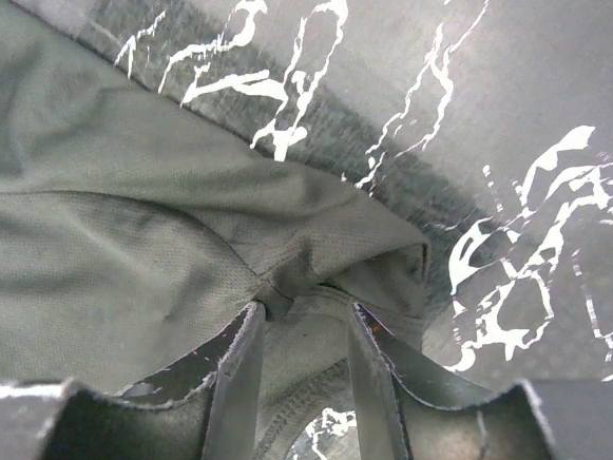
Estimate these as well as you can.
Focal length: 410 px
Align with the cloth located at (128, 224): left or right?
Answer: Left
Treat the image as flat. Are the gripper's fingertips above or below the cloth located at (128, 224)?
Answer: Below
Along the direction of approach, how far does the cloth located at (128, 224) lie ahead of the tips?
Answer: 4.5 cm
